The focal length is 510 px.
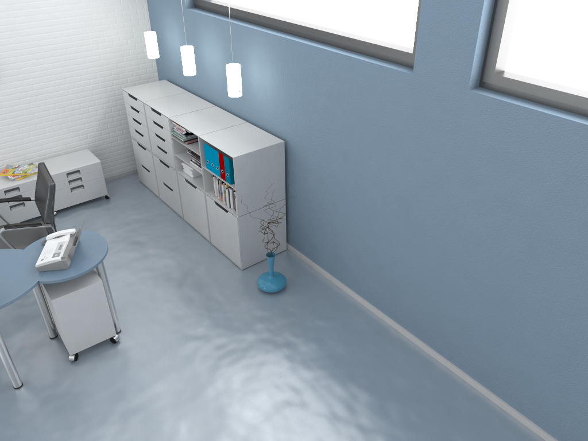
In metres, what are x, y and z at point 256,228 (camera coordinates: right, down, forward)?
(-0.34, 0.08, 4.61)

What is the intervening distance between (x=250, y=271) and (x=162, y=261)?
86 centimetres

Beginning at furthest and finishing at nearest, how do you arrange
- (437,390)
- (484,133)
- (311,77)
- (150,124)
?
1. (150,124)
2. (311,77)
3. (437,390)
4. (484,133)

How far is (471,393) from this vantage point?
3530 millimetres

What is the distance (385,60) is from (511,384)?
2.27 metres

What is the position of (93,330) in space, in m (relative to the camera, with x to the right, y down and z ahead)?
(-1.49, 0.82, 3.78)

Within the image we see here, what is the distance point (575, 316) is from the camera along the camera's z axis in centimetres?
277

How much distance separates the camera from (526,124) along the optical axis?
2626 millimetres

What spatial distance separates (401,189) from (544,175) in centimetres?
103

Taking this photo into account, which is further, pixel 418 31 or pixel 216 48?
pixel 216 48

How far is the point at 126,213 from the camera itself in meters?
5.59

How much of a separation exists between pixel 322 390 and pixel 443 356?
3.06 feet

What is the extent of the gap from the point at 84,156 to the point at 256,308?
2894mm

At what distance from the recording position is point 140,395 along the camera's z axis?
139 inches

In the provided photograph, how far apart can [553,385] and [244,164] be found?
270 cm

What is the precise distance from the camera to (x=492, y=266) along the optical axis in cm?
310

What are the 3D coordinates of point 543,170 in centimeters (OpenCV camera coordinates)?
(129, -26, 264)

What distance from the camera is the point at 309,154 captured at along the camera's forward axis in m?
4.22

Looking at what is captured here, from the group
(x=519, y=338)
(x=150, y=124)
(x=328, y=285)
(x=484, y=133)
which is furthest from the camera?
(x=150, y=124)

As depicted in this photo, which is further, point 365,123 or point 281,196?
point 281,196

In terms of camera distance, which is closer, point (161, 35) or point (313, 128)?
point (313, 128)

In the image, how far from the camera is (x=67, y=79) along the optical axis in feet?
18.0

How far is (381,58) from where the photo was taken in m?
3.38
